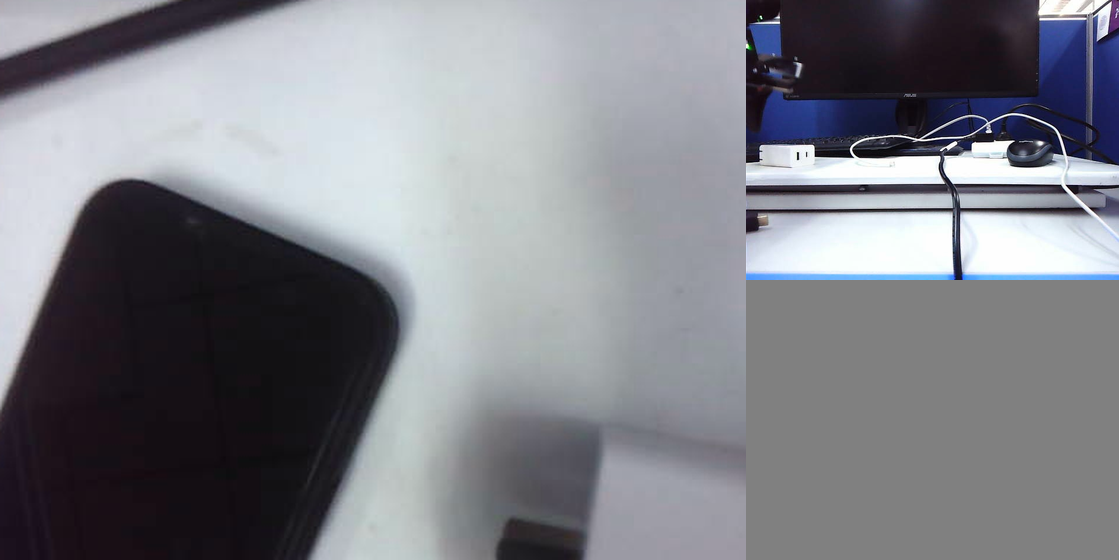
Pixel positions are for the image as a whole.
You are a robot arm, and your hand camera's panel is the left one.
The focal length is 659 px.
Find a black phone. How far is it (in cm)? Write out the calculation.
Position in the image: (186, 445)
Endpoints: (3, 404), (318, 533)
Apparent size = √((318 − 3)² + (533 − 404)²) = 340 px
True size ≈ 8.5 cm
Depth = focal length × true size / apparent size = 659 × 8.5 / 340 = 16.5 cm
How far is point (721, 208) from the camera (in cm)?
14.5
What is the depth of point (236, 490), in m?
0.15
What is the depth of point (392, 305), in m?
0.16
